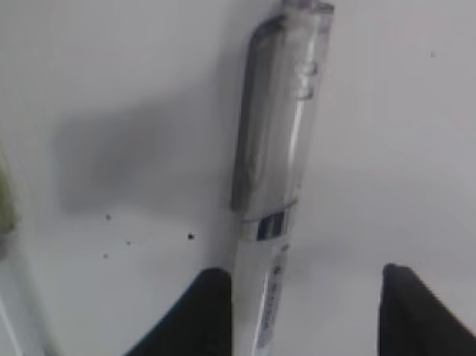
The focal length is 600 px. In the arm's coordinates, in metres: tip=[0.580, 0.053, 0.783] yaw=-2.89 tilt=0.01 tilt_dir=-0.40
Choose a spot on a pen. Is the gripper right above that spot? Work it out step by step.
Pen: pixel (287, 46)
Going straight down, the gripper lands at: (306, 255)
Offset right in the picture: about -0.004 m
Offset up in the picture: about 0.050 m
Picture right, in the arm's axes = (cos(yaw), sin(yaw)) = (cos(-2.89), sin(-2.89)) = (-0.969, -0.249)
Picture up, in the arm's axes = (-sin(yaw), cos(yaw)) = (0.249, -0.969)
Move = offset right * picture right + offset up * picture up = -0.004 * (-0.969, -0.249) + 0.050 * (0.249, -0.969) = (0.016, -0.047) m
Target = tip + move = (0.580, 0.053) + (0.016, -0.047) = (0.596, 0.006) m
Distance to move = sqrt(0.016^2 + (-0.047)^2) = 0.050 m
Lined up (within 0.02 m)? 0.050 >= 0.02, so no
